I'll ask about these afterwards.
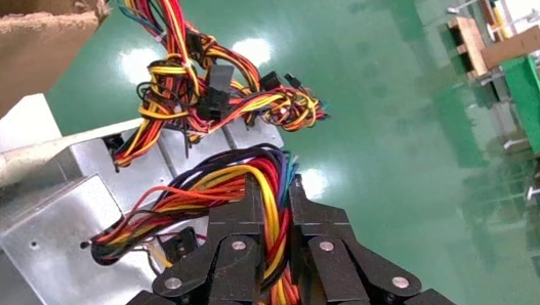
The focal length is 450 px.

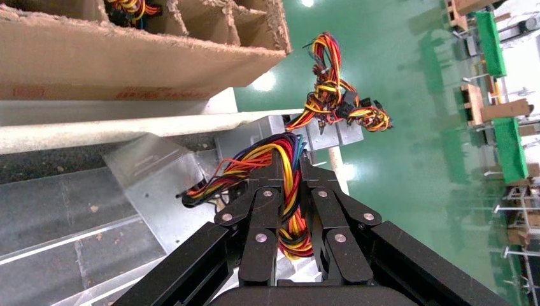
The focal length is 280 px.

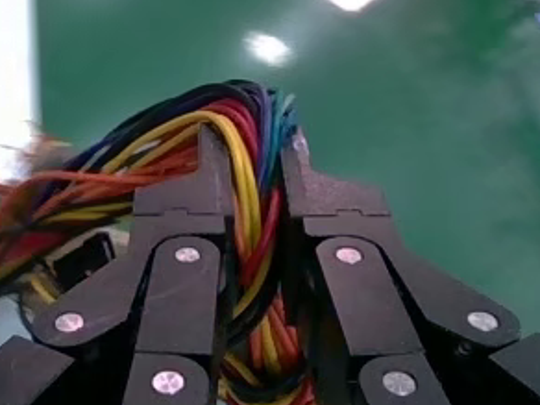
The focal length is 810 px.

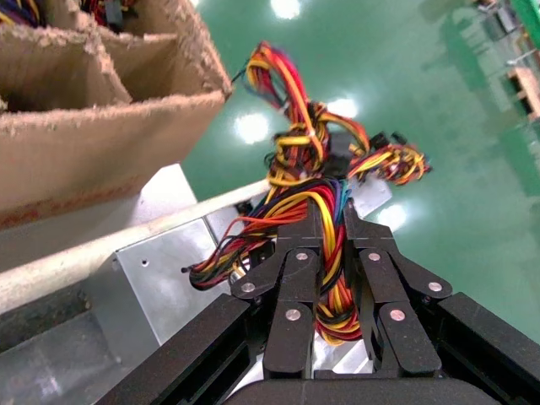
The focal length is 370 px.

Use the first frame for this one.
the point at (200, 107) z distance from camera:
34 centimeters
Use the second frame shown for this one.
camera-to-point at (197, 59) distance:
39 centimeters
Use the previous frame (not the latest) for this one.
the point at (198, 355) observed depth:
9 centimeters
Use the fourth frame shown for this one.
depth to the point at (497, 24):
432 centimeters
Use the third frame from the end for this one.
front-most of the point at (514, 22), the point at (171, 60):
The point at (171, 60)
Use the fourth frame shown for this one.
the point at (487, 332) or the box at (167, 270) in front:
The point at (487, 332)
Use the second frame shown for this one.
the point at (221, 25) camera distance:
45 centimeters
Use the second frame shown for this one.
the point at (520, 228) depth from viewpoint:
466 centimeters
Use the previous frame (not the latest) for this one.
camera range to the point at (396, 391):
9 centimeters
